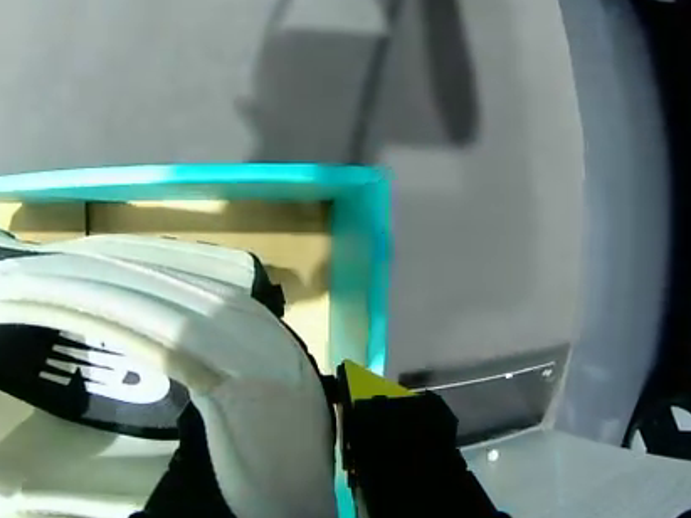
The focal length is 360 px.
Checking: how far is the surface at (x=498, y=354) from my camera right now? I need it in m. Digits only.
0.328
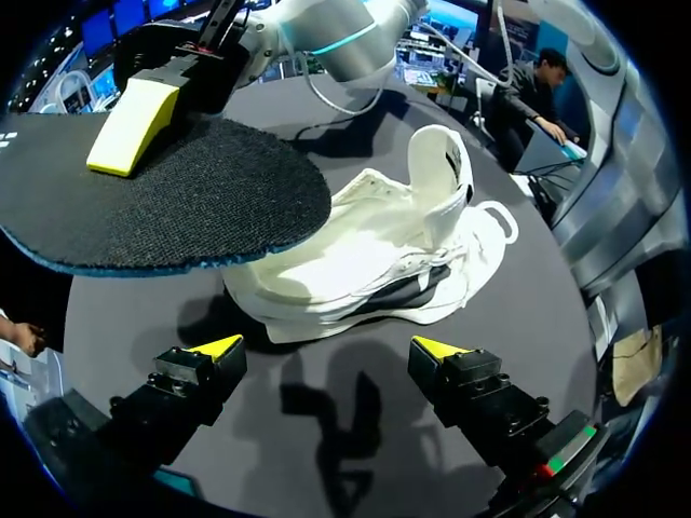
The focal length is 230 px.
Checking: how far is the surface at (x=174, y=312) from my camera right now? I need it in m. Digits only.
0.222
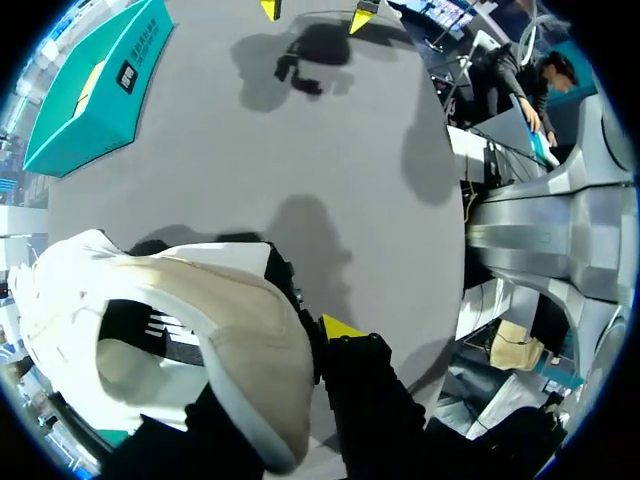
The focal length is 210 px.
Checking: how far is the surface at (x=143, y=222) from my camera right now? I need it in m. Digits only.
0.256
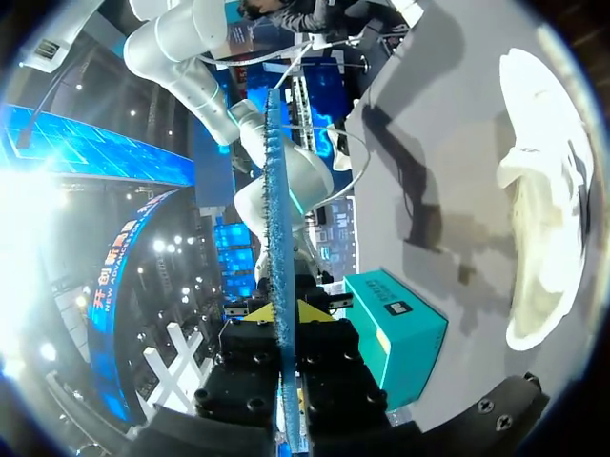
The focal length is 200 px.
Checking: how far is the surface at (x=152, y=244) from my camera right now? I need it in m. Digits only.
4.038
